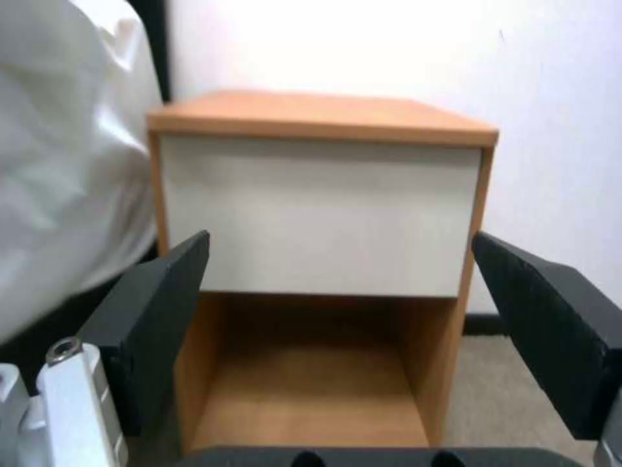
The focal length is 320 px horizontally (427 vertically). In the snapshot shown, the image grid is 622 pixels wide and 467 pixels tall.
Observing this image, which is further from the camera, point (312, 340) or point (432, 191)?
point (312, 340)

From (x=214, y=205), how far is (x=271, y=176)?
0.071 meters

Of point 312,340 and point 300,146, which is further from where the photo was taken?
point 312,340

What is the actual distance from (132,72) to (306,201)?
261 millimetres

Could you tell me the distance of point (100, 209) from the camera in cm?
33.4

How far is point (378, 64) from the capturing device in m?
0.614

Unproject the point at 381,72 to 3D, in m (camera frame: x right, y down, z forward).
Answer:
(0.139, -0.236, 0.618)

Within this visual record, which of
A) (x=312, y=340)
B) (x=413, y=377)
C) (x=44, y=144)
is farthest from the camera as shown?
(x=312, y=340)

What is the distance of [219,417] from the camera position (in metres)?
0.514

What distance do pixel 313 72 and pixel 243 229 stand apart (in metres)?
0.350

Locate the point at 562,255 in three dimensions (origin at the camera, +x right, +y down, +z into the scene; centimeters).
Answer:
(59.8, 4.1, 74.4)

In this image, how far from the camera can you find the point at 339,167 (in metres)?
0.344

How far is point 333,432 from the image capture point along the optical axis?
0.513 metres

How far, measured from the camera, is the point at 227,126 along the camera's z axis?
1.049 feet

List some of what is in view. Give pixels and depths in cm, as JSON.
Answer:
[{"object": "table", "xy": [317, 117], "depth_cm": 34.7}]

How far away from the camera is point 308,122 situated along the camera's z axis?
32.0 cm

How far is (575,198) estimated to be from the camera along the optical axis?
0.702 m

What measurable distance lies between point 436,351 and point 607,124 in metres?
0.563
